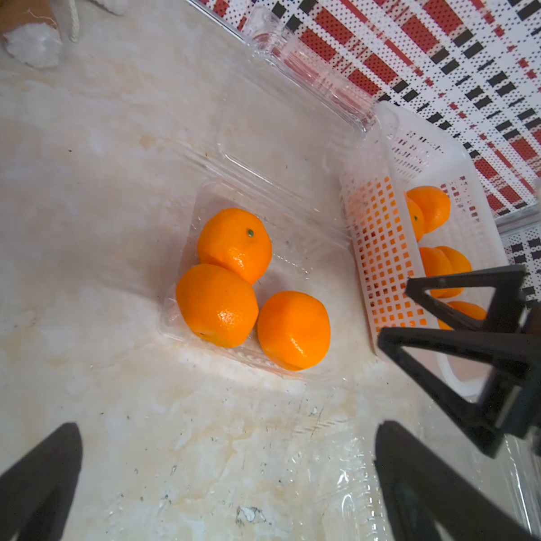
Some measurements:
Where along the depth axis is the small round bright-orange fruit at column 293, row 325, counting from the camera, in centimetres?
It's about 28.6 cm away.

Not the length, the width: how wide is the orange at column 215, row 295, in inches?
The orange at column 215, row 295: about 2.8 in.

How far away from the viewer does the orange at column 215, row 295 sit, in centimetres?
Around 24.5 cm.

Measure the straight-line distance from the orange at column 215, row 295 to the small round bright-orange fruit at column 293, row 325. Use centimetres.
It comes to 8.8 cm.

